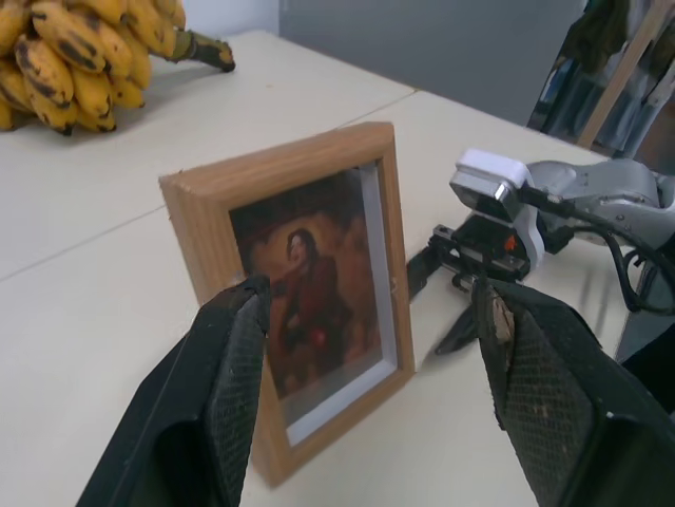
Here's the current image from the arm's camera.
| the surface at column 17, row 125 rearward offset from the surface at column 328, row 193 | 25.8 cm |
| measured distance the surface at column 321, row 370 to the surface at column 328, row 193 | 9.3 cm |
| the surface at column 516, row 170 distance to camera | 25.5 cm |
